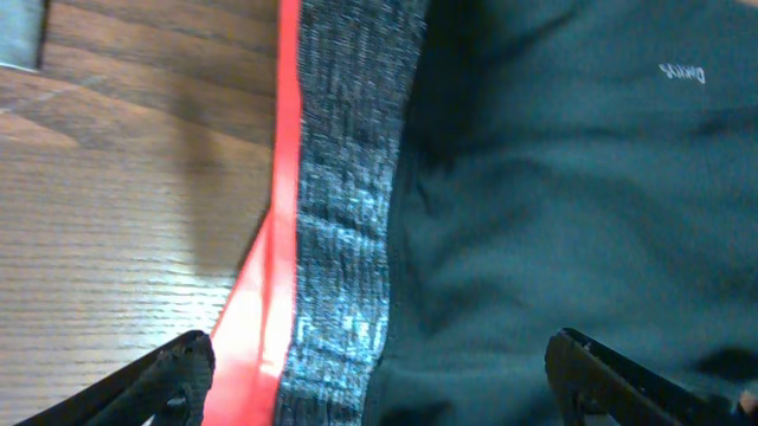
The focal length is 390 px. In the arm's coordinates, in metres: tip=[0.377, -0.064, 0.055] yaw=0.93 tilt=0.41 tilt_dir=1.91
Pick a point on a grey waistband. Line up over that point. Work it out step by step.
Grey waistband: at (345, 238)
Going straight down, the gripper lands at: (350, 294)
Gap right in the image ≈ -0.001 m
Gap up in the image ≈ 0.019 m
Image right, in the arm's axes = (cos(yaw), sin(yaw)) = (cos(0.93), sin(0.93)) = (0.598, 0.802)
Image up, in the arm's axes = (-sin(yaw), cos(yaw)) = (-0.802, 0.598)
Move = gap right * image right + gap up * image up = -0.001 * (0.598, 0.802) + 0.019 * (-0.802, 0.598) = (-0.016, 0.011) m
Target = tip + move = (0.377, -0.064) + (-0.016, 0.011) = (0.361, -0.053) m
Distance to move = sqrt((-0.016)^2 + 0.011^2) = 0.019 m
Lined up already (within 0.02 m)? 0.019 < 0.02, so yes
